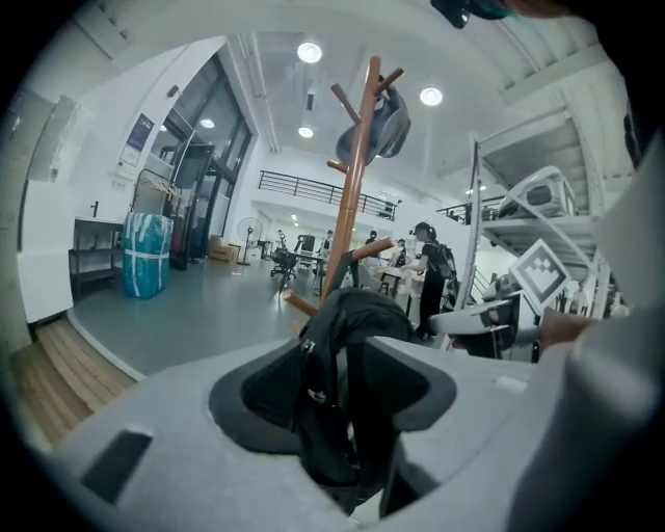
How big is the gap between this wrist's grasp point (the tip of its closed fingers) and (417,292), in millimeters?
2024

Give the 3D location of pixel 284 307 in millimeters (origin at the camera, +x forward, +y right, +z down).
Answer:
(2116, -678, 620)

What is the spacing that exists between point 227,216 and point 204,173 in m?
2.46

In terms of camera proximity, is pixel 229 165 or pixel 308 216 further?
pixel 308 216

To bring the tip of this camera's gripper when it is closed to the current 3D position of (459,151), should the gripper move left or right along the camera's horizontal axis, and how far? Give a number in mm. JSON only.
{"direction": "right", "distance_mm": 4314}

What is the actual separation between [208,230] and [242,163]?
260.1 centimetres

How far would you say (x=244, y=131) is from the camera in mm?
3787

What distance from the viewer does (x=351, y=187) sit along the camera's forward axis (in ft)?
0.88

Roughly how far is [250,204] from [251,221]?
1451 millimetres

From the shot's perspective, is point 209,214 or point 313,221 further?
point 313,221

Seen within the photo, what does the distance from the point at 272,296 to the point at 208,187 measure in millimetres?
3516

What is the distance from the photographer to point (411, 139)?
160.06 inches

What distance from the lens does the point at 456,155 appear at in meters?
3.99

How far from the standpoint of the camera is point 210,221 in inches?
137.20

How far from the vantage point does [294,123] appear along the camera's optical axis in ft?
13.59

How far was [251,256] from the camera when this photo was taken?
5030mm

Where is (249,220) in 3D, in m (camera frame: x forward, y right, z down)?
(4.311, -2.470, -1.276)

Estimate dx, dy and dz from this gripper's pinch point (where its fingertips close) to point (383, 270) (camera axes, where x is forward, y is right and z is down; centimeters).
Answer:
(207.7, 73.4, 5.4)

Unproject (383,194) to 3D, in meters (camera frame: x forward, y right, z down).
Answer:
(5.988, 2.126, -2.823)

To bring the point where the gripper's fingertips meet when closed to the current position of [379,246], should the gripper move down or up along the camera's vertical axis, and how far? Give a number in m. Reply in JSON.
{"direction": "up", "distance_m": 0.077}

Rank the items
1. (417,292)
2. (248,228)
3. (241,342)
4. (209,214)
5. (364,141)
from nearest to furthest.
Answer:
(364,141) → (241,342) → (417,292) → (209,214) → (248,228)

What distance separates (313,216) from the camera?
237.32 inches

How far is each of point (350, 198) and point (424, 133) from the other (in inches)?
233.57

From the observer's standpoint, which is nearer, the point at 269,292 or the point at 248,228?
the point at 269,292

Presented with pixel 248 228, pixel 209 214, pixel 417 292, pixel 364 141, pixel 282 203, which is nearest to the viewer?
pixel 364 141

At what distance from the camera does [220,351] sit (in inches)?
37.98

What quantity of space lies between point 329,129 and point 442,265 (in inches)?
216.87
